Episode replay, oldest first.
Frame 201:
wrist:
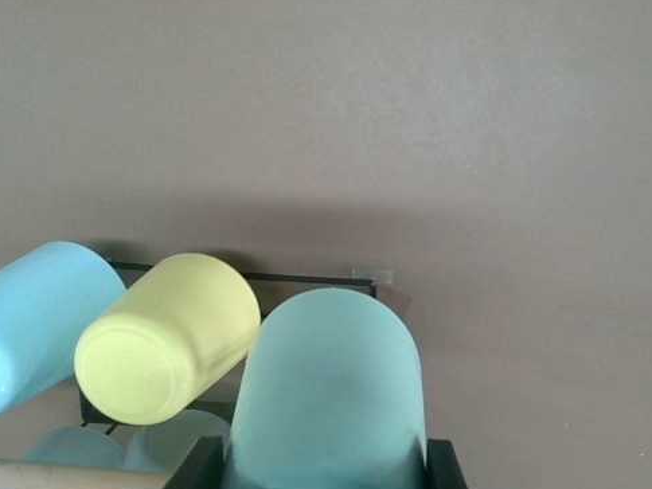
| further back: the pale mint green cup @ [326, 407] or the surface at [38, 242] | The surface at [38, 242] |
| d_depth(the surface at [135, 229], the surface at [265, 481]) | 10.9 in |
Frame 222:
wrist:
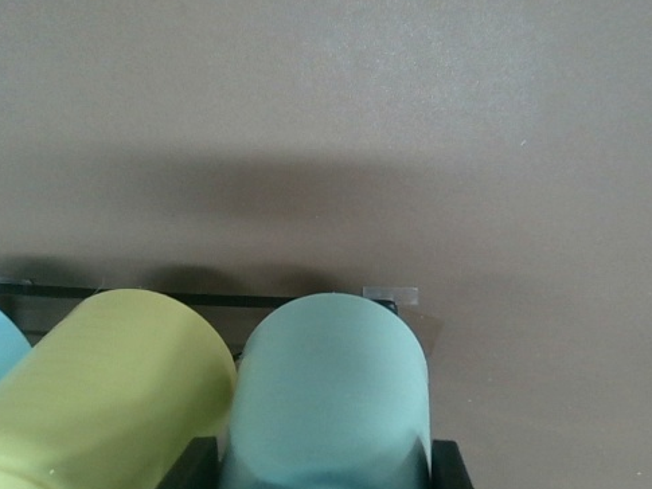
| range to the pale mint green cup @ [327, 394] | 5.6 in |
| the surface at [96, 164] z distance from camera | 10.9 in |
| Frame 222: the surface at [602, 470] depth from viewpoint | 11.9 in |
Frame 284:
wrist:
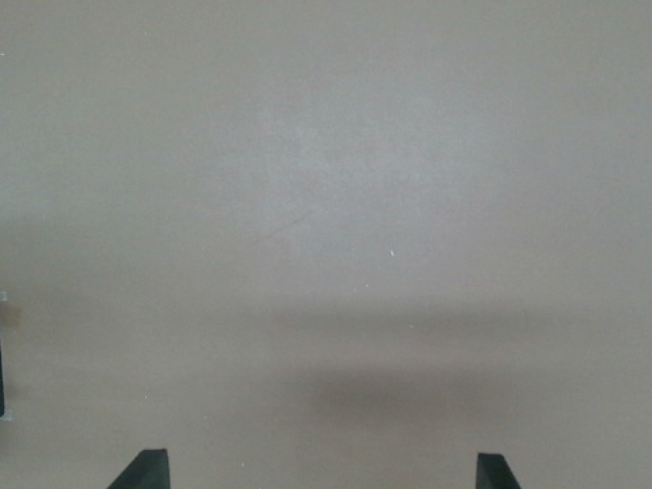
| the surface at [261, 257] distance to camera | 21.8 in |
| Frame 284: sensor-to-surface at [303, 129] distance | 21.5 in |
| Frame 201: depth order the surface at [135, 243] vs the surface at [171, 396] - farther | The surface at [135, 243] |
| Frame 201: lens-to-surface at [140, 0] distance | 14.5 in |
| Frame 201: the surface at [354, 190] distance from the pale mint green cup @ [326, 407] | 10.0 in |
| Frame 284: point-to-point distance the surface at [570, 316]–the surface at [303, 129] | 13.4 in |
